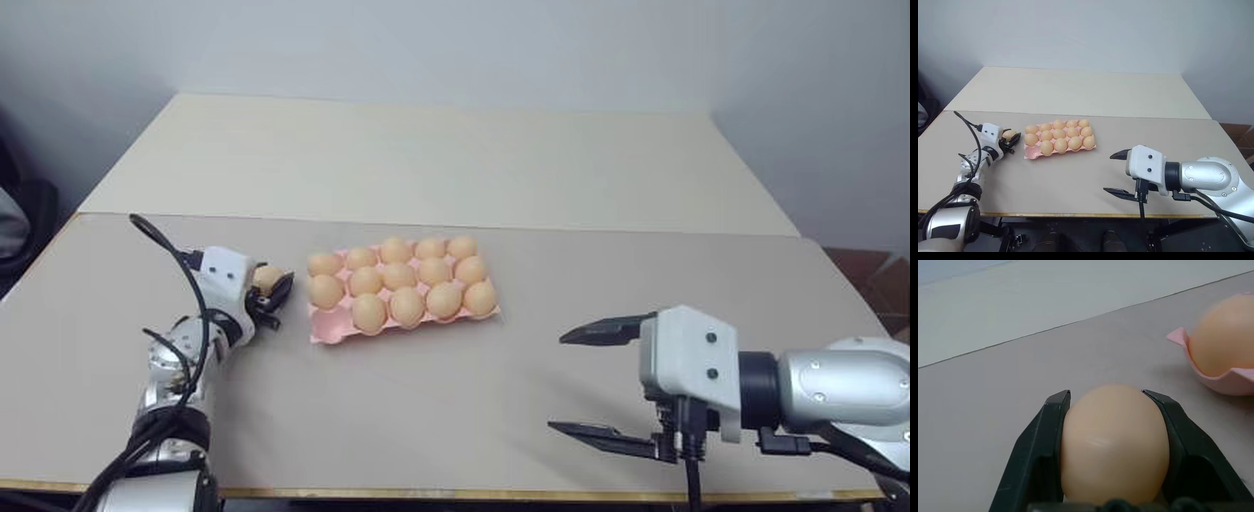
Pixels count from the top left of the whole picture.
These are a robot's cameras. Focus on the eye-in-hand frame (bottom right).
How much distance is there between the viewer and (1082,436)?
0.212 feet

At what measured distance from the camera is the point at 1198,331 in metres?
0.093

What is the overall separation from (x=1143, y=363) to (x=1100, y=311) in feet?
0.291

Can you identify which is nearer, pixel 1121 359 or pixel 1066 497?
pixel 1066 497

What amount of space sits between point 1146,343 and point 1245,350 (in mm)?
73

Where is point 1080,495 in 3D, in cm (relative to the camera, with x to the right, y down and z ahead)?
(-0.2, 3.3, 6.3)

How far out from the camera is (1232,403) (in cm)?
10.4

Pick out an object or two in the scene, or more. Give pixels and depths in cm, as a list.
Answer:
- pale orange-tan loose egg [1113, 444]: 6.2 cm

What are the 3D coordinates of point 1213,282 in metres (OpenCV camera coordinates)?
(0.129, -0.106, 0.205)

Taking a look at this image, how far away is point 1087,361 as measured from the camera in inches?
5.60

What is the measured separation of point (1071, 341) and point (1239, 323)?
0.112 metres

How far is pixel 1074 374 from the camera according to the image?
13.4 centimetres

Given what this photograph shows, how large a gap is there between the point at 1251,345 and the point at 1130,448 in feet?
0.200

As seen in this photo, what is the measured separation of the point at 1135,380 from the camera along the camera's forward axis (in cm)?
12.1

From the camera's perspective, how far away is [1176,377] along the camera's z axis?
0.388ft

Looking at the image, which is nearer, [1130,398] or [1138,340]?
[1130,398]

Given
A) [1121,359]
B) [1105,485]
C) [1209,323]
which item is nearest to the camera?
[1105,485]

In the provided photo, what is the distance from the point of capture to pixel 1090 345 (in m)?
0.156
